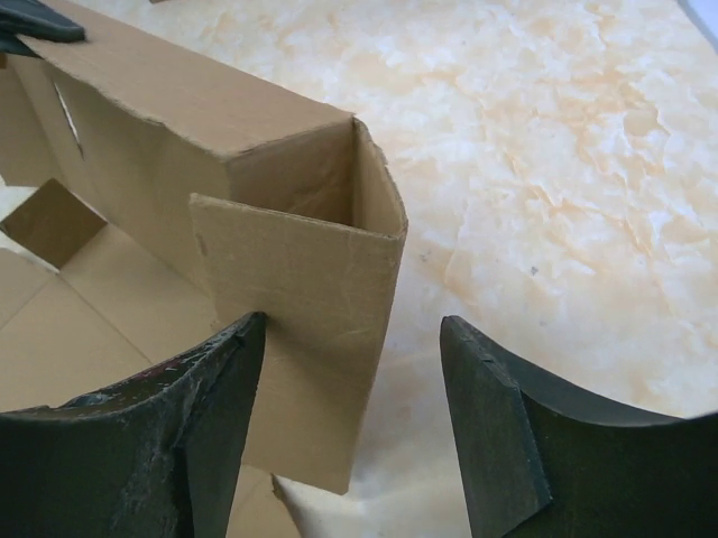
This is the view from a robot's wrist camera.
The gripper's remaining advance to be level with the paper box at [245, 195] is 2.2 cm.
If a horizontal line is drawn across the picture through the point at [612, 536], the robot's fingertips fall above it.
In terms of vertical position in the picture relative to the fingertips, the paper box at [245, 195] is further up.
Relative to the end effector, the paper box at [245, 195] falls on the left.
